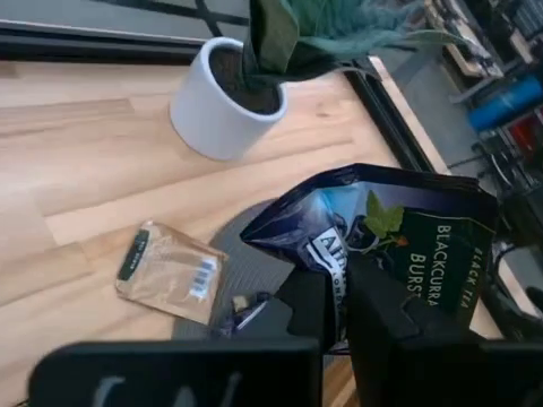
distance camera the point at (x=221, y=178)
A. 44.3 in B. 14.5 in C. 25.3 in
B
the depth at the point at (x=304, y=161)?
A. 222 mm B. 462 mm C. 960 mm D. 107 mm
B
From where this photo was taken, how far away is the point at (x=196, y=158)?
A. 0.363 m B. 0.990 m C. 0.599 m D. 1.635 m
A
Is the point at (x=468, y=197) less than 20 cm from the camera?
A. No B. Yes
B
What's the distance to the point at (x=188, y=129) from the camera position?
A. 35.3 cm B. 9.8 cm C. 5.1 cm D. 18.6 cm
A
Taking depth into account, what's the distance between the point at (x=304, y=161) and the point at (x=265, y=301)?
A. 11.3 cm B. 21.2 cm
B
